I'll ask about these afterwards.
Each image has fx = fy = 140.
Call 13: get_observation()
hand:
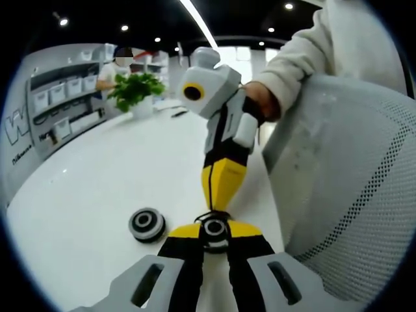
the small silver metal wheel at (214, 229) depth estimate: 12.8 centimeters
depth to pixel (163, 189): 20.4 centimeters
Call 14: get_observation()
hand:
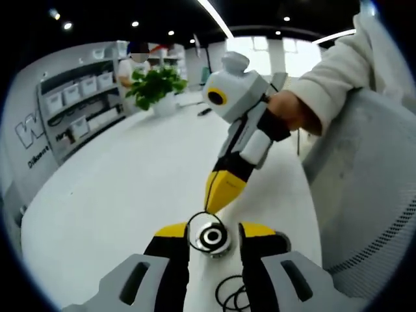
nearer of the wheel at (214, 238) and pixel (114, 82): the wheel at (214, 238)
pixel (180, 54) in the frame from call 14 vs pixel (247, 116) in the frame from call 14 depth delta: 319.5 centimeters
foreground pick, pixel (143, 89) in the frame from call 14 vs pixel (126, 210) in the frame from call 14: pixel (126, 210) in the frame from call 14
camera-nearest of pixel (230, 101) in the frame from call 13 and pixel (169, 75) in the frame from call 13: pixel (230, 101) in the frame from call 13
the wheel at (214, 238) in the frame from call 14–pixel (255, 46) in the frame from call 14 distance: 533.0 centimeters
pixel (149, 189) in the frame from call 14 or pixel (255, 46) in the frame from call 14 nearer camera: pixel (149, 189) in the frame from call 14
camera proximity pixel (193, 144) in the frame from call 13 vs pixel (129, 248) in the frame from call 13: pixel (129, 248) in the frame from call 13
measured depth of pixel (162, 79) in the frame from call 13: 359.3 centimeters
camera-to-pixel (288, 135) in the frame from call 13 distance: 23.9 centimeters
